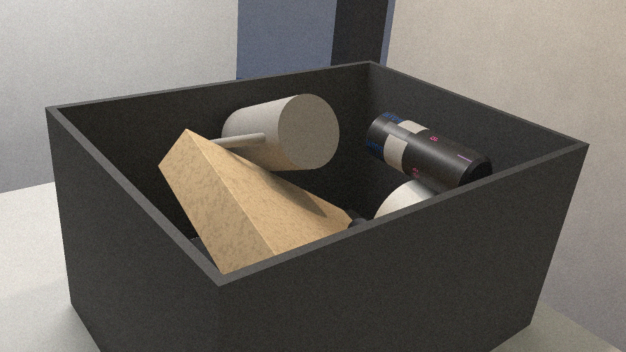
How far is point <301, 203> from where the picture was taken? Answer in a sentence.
Its depth is about 56.2 centimetres.
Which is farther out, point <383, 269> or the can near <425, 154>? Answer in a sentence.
The can near <425, 154> is more distant.
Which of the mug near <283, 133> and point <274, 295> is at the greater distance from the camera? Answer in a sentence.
The mug near <283, 133> is farther.
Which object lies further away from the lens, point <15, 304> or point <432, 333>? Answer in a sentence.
Point <15, 304> is the farther one.
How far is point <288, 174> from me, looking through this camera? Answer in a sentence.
That's 72.1 centimetres.
